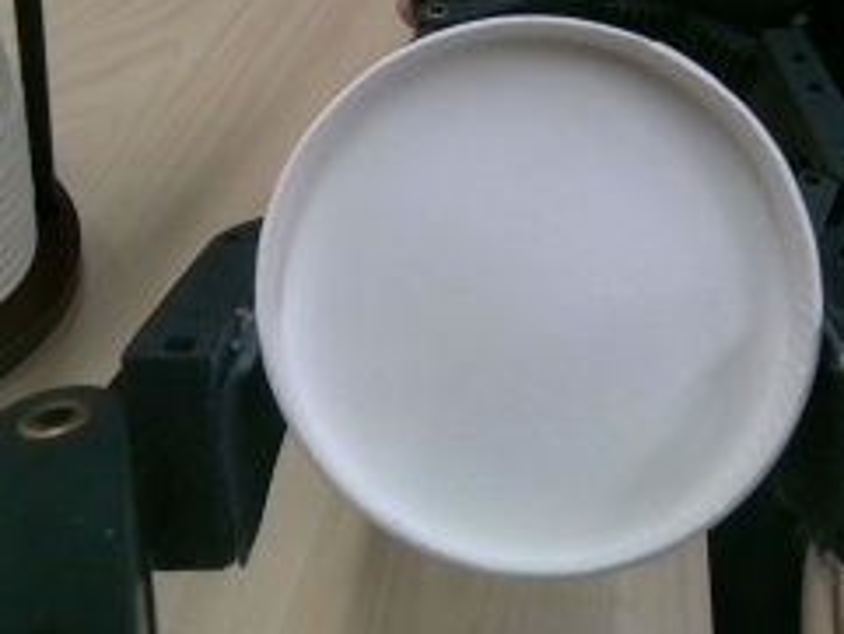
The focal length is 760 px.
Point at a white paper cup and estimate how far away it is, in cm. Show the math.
Position in the image: (541, 281)
Edges: (257, 295), (821, 295)
Apparent size = 821 - 257 = 564 px
Physical size ≈ 5.7 cm
Depth = focal length * physical size / apparent size = 760 * 5.7 / 564 = 7.7 cm
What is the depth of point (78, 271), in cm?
22.0
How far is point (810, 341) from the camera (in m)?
0.07
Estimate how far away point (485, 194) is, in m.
0.08
